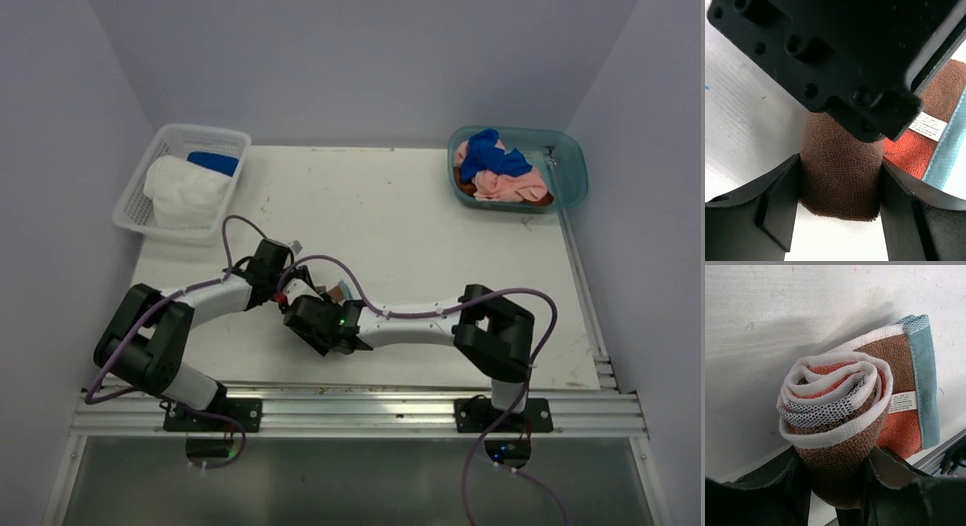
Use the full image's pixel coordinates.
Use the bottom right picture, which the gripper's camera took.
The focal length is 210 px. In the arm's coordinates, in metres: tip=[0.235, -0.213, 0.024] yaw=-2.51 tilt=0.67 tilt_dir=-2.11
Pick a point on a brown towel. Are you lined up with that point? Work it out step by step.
Brown towel: at (834, 427)
Spot straight below the gripper: (824, 418)
Offset right in the image ~ -0.023 m (measured parallel to the ground, though from here the point appears right of the landing spot)
Offset up in the image ~ 0.040 m (measured parallel to the ground, though from here the point appears below the landing spot)
Image right, in the arm's axes = (cos(yaw), sin(yaw)) = (cos(-2.51), sin(-2.51)) = (-0.807, -0.590)
Image up, in the arm's axes = (-sin(yaw), cos(yaw)) = (0.590, -0.807)
Move = offset right * image right + offset up * image up = -0.023 * (-0.807, -0.590) + 0.040 * (0.590, -0.807) = (0.042, -0.019) m
Target = tip + move = (0.235, -0.213) + (0.042, -0.019) = (0.277, -0.232) m
Length of the move = sqrt(0.042**2 + (-0.019)**2) = 0.046 m
Lined up (within 0.02 m)? 0.046 >= 0.02, so no
